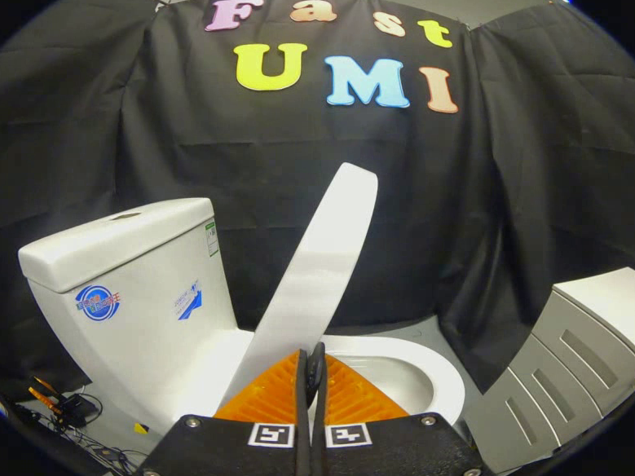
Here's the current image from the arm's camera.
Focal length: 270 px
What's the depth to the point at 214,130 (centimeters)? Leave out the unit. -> 95.8
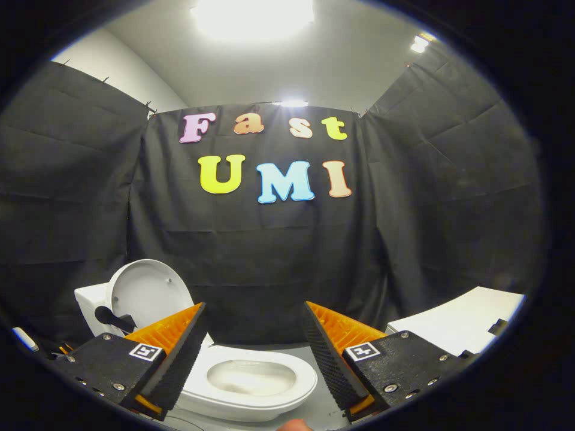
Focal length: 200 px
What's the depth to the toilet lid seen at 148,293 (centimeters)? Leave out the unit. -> 40.1
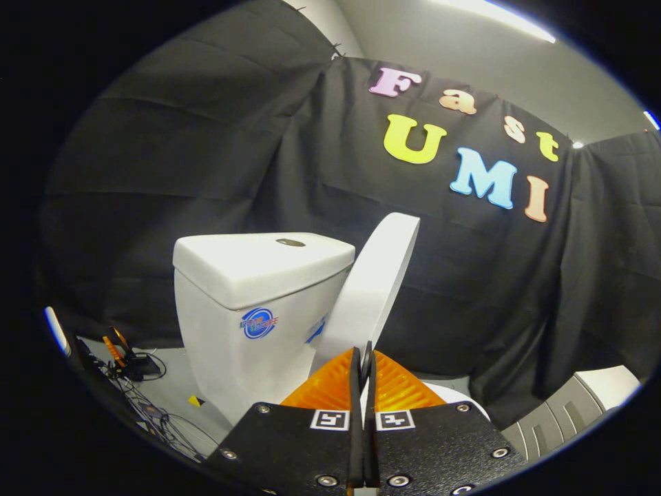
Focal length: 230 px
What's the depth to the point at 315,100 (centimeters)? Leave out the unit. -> 108.8
